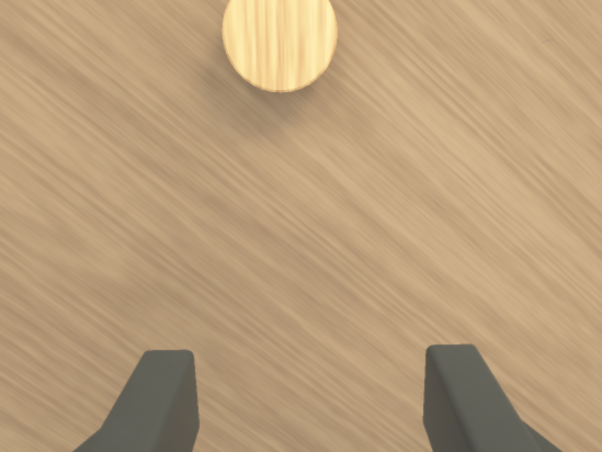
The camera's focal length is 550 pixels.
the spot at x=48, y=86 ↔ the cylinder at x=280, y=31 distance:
4.1 inches.
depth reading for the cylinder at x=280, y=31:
8.1 inches.
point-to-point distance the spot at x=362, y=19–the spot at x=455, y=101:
2.1 inches.
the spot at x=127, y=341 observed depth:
10.5 inches.
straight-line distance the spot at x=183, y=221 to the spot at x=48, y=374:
4.1 inches.
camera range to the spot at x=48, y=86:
9.2 inches.
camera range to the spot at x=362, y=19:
8.9 inches.
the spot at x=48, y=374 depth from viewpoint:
10.6 inches.
